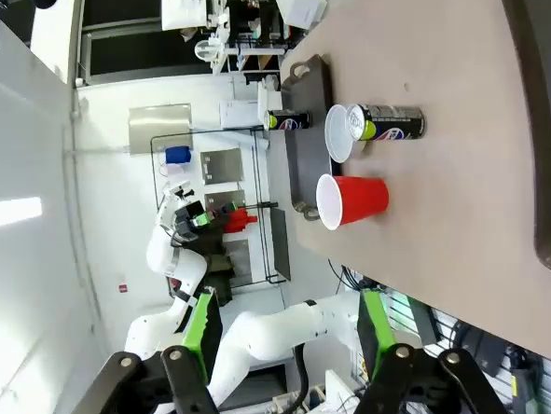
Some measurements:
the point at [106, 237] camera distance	370.2cm
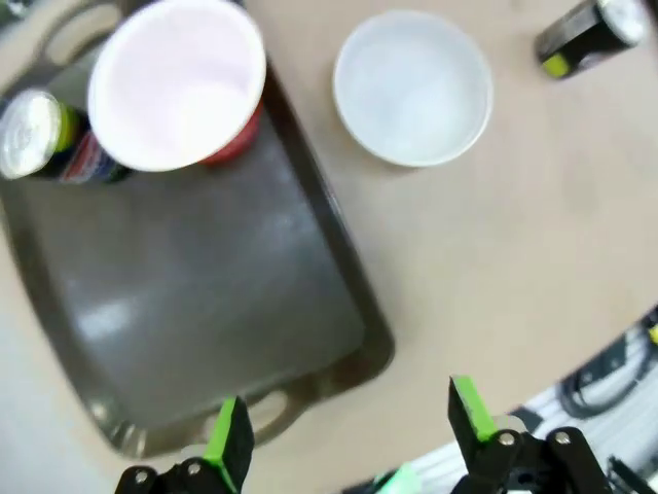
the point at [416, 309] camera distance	28.1cm
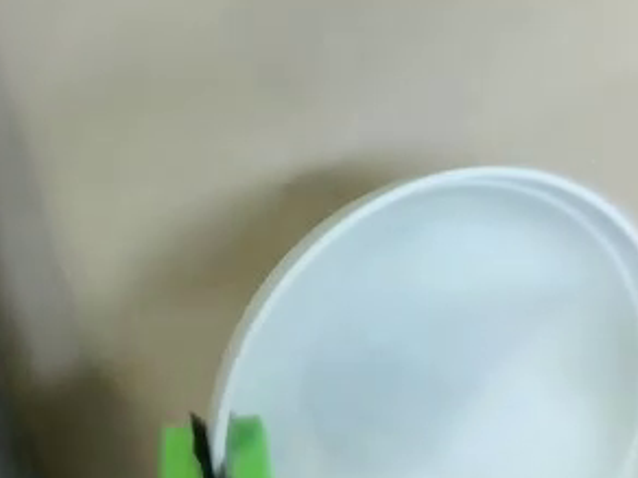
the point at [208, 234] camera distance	21.0cm
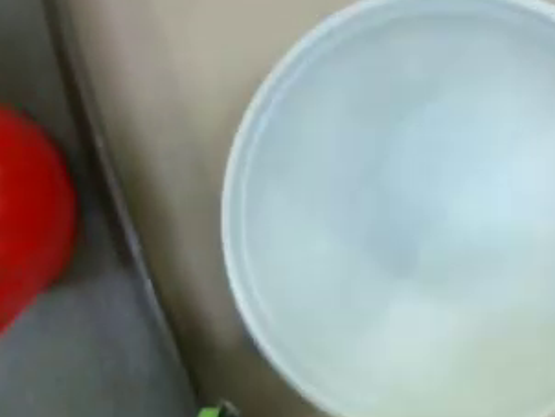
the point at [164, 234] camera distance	20.0cm
